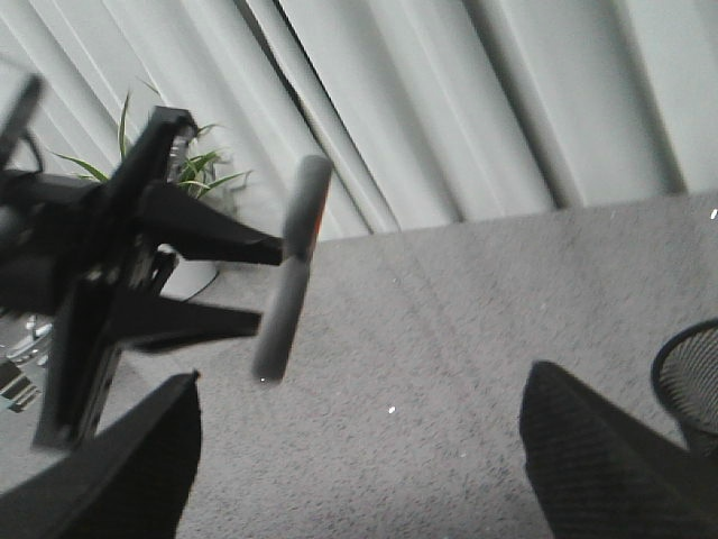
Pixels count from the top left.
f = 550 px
far object pixel (447, 42) vs pixel (322, 48):
Pixel (322, 48)
depth at pixel (533, 92):
664 millimeters
pixel (349, 54)/pixel (239, 477) closer to camera:
Pixel (239, 477)
